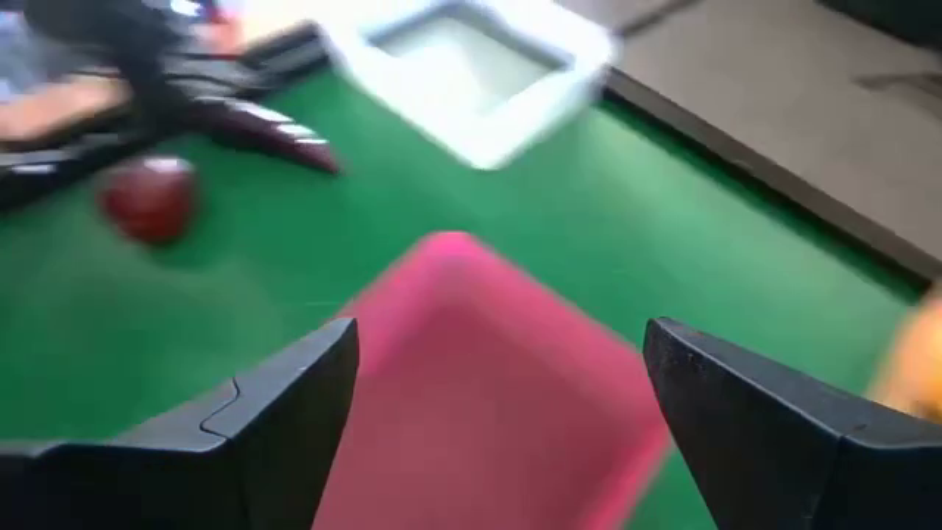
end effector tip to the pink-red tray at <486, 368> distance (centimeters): 24.2
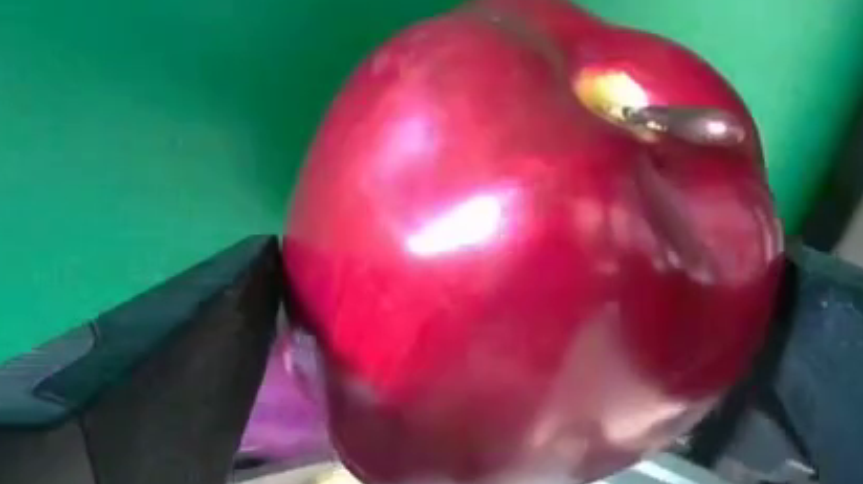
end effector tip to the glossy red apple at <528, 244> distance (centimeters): 3.5
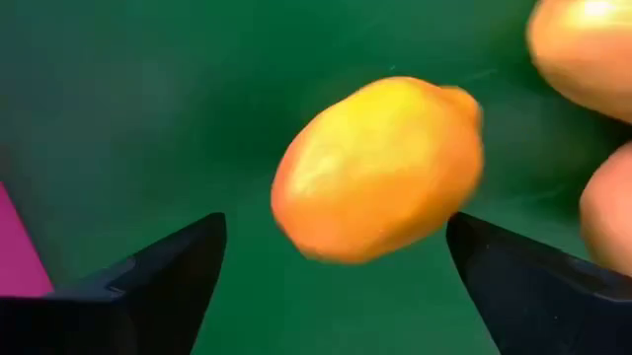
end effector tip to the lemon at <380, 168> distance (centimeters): 3.0
